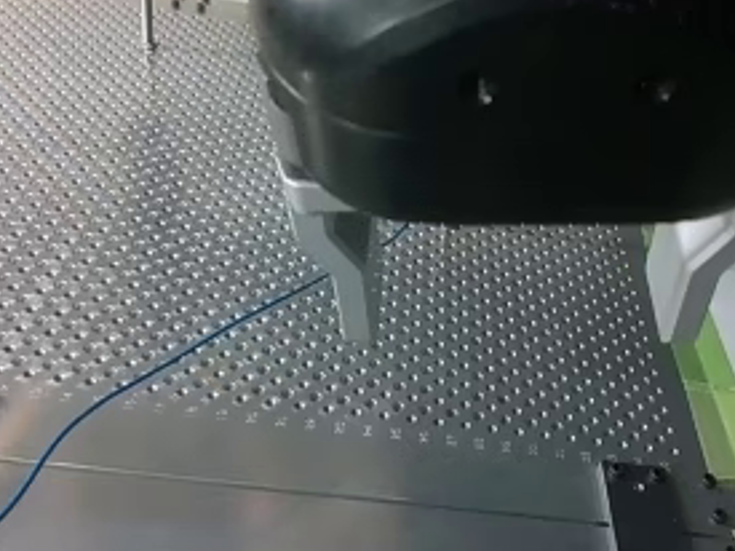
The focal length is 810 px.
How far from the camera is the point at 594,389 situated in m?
0.633

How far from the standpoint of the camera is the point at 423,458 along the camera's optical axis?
56.1 cm

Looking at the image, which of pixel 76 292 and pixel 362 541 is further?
pixel 76 292

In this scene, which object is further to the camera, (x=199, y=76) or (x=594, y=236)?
(x=199, y=76)

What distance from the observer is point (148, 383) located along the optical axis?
586mm

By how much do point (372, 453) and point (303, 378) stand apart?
0.083 meters

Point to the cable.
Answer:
(151,375)

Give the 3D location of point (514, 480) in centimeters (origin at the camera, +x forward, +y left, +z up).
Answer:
(55.5, -10.2, -14.3)

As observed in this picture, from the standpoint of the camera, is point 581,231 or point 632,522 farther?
point 581,231

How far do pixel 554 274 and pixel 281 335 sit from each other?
0.867 feet

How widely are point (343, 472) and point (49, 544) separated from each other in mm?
177

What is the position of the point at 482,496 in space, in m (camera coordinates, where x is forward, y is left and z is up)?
(0.543, -0.078, -0.150)

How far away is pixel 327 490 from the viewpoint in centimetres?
53.2

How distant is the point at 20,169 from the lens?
752mm

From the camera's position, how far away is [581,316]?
0.697 meters

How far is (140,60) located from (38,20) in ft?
0.427

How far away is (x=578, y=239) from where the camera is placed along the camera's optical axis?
2.582 feet

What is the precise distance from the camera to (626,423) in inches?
23.94
